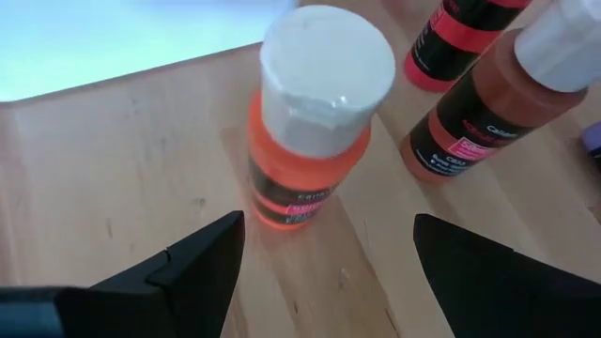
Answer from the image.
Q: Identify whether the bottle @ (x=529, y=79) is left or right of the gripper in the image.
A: right
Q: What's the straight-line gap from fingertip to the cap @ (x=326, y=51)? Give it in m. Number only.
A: 0.067
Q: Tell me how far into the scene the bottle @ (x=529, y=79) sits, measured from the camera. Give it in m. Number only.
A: 0.095
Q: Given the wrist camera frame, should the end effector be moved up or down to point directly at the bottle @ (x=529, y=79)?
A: up
